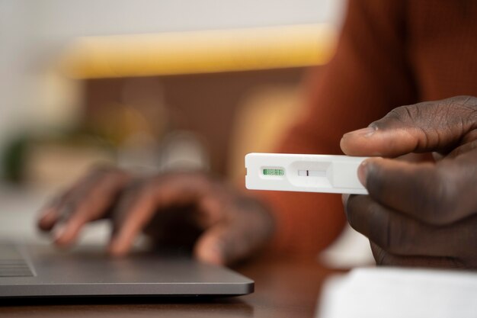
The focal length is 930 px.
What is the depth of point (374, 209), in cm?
45.8
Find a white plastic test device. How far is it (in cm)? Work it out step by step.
Pixel: (303, 173)
Endpoints: (247, 170), (356, 176)
Span in the image = √((356 − 247)² + (176 − 170)²) = 109 px
True span ≈ 5.6 cm
Depth = focal length × true span / span in the image = 930 × 5.6 / 109 = 47.8 cm
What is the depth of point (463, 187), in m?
0.423
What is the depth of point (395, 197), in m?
0.437
